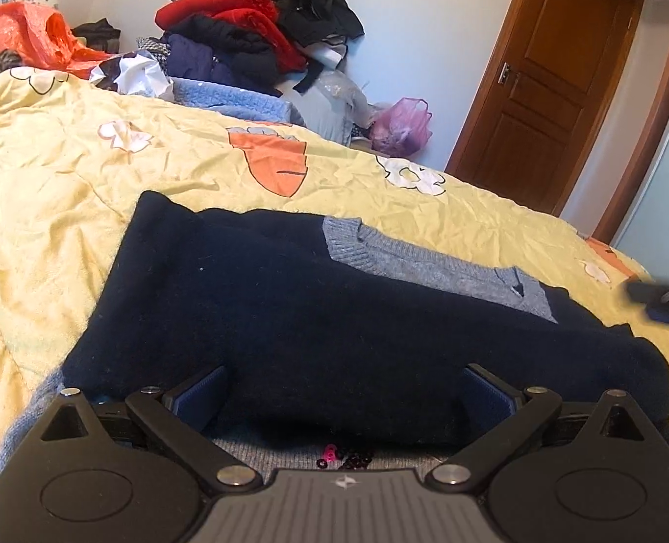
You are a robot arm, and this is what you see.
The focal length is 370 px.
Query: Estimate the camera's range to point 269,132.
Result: 44.6cm
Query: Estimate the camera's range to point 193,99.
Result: 59.8cm
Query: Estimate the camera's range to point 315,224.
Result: 27.4cm
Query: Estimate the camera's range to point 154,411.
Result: 8.0cm
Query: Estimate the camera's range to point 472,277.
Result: 28.6cm
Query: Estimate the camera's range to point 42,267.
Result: 15.7cm
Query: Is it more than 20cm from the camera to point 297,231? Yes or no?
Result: yes
